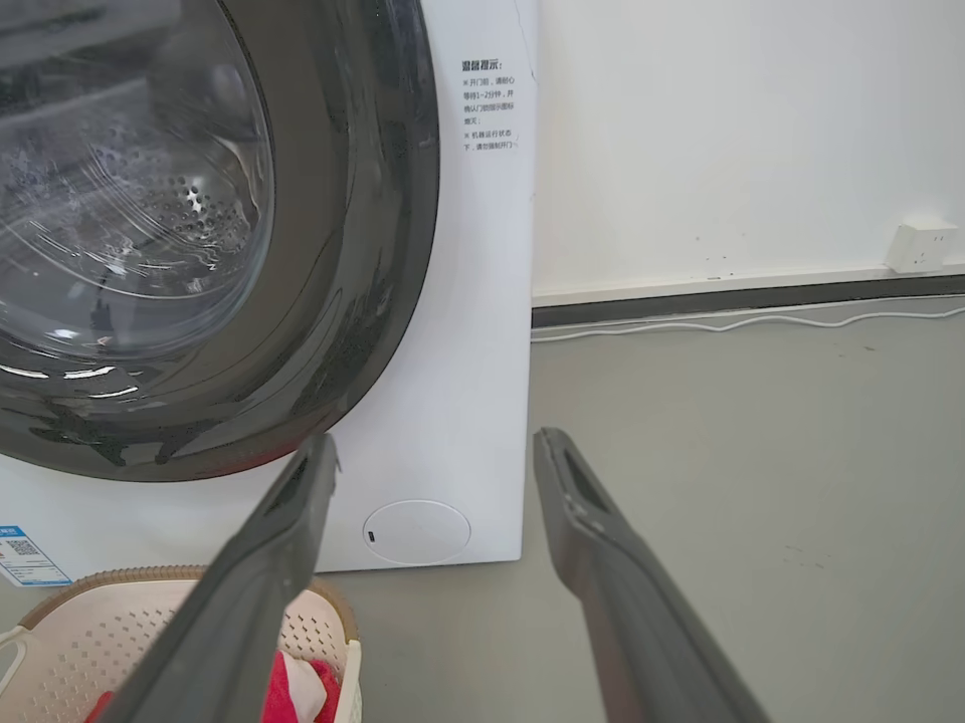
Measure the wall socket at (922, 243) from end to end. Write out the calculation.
Real size: about 10.1 cm
Edge pixels: (911, 272), (931, 220)
Apparent size = sqrt((931 - 911)^2 + (272 - 220)^2) = 56 px
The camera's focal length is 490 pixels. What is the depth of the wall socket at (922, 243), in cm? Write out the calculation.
Distance from the camera = focal length * real size / apparent size = 490 * 10.1 / 56 = 88.4 cm
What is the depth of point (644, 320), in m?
1.00
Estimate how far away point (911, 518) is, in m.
0.56
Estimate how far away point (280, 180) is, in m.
0.28
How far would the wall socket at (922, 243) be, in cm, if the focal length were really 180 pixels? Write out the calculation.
Distance from the camera = focal length * real size / apparent size = 180 * 10.1 / 56 = 32.5 cm
